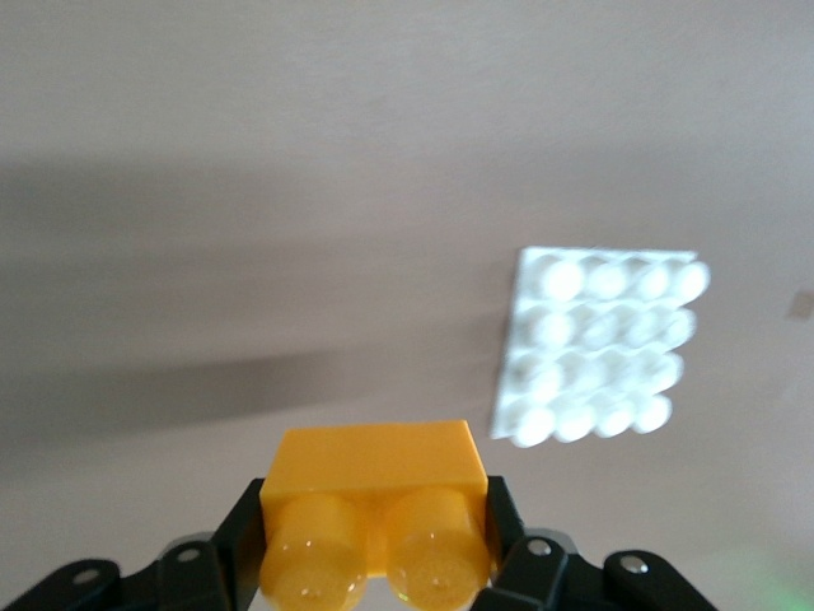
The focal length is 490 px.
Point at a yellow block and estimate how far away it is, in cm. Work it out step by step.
Position in the image: (375, 477)
Opposite edges: (263, 515), (483, 515)
Size in the image = 483 - 263 = 220 px
Physical size ~ 6.1 cm
Depth = focal length * physical size / size in the image = 490 * 6.1 / 220 = 13.6 cm
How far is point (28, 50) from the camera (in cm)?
19.3
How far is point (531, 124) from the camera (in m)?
0.27
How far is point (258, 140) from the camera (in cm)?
22.9
